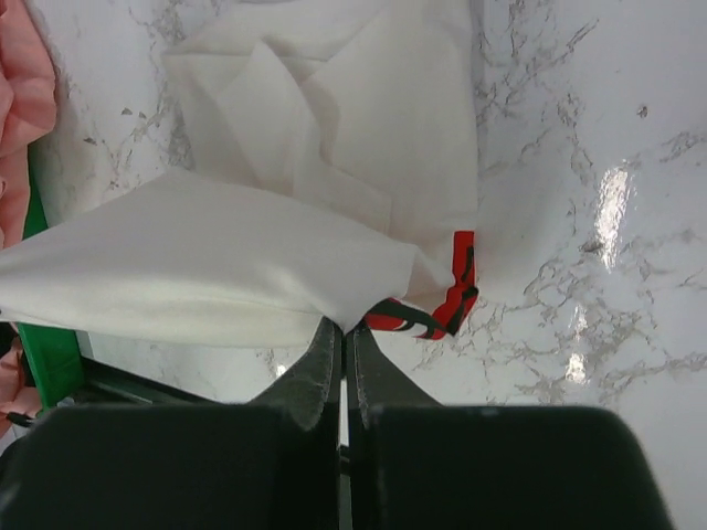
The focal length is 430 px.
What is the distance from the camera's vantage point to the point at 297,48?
31.2 cm

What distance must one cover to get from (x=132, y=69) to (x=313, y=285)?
34.4cm

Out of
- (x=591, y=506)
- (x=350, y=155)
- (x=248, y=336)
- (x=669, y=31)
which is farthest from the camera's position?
(x=350, y=155)

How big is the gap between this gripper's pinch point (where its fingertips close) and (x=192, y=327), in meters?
0.070

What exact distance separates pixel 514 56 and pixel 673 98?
0.089 metres

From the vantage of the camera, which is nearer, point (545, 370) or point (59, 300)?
point (59, 300)

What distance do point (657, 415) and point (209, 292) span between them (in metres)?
0.305

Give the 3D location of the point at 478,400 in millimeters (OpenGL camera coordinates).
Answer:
(102, -108, -345)

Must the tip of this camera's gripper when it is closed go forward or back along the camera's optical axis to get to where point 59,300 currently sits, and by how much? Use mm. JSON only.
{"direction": "forward", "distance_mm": 51}

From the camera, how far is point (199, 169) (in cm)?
38.6

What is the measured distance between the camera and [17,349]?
55.3 centimetres

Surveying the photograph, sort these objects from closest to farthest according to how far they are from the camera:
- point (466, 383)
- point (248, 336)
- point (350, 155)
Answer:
point (248, 336), point (350, 155), point (466, 383)

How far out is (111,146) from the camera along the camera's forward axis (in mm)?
424

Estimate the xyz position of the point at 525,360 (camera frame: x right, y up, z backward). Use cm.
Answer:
(12.8, -7.0, -31.8)

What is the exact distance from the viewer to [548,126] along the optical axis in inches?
10.36

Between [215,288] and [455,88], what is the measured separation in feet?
0.667

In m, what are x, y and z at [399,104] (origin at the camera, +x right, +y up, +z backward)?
(0.033, 0.111, -0.296)

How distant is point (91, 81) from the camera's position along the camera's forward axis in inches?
16.04

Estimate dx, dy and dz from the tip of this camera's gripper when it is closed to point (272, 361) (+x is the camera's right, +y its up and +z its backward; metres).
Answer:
(-0.076, -0.074, -0.277)

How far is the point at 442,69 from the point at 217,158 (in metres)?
0.203

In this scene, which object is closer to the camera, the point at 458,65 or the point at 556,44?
the point at 556,44

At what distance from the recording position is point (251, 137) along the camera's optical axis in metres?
0.353

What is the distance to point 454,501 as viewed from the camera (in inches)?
1.17

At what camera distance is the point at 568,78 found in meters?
0.251

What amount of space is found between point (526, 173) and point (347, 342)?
0.687 ft

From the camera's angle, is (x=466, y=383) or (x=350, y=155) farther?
(x=466, y=383)

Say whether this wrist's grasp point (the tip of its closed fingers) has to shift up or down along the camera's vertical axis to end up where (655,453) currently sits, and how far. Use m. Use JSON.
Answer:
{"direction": "down", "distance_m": 0.111}
